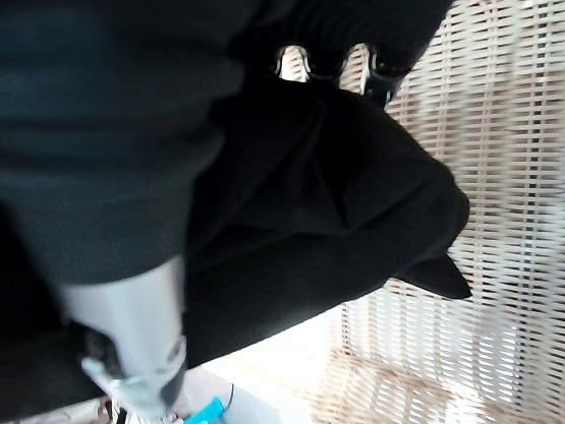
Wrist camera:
Does the camera see the spot at (181, 164) at a greater distance than the spot at (406, 92)? Reply YES or NO.
NO

Is the spot at (502, 207) further back in the scene than the spot at (375, 348)? Reply YES or NO.
NO

Please determine how far apart the spot at (95, 362) and the spot at (406, 92) are. (Unit: centimeters)
about 26.6 cm

Of the two, the spot at (560, 414) and the spot at (345, 296), which is closest to the camera?
the spot at (345, 296)

